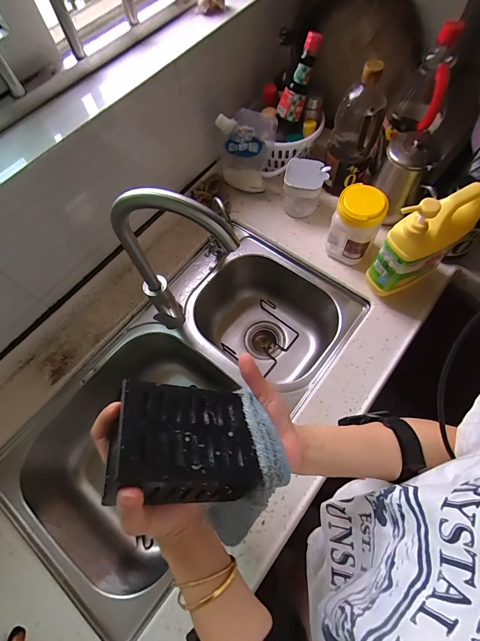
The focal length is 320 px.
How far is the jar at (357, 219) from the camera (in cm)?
66.0
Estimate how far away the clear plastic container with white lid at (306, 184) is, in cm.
73.5
